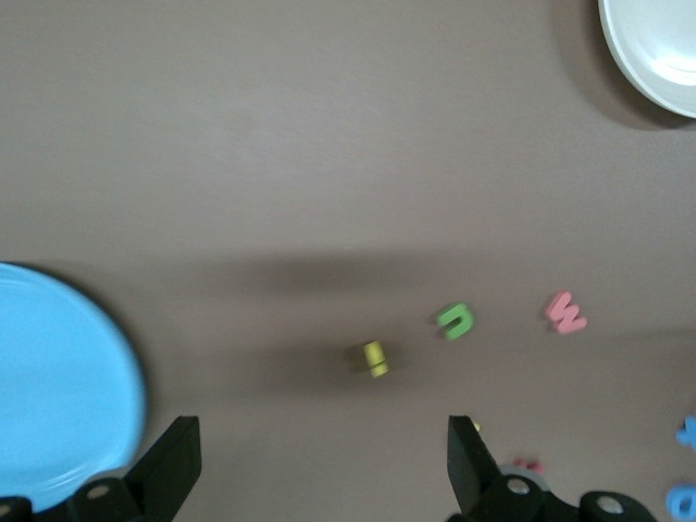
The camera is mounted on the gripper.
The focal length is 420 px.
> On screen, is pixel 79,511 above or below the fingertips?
below
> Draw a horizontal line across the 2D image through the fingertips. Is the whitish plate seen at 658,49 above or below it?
above
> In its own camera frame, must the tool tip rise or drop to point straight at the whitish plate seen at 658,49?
up
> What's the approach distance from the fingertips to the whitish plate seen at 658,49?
6.7 in
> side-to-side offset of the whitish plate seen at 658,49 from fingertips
right: 9.5 in
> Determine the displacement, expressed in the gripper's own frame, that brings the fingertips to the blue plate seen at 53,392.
left: 8.1 in, down: 1.6 in, forward: 5.3 in
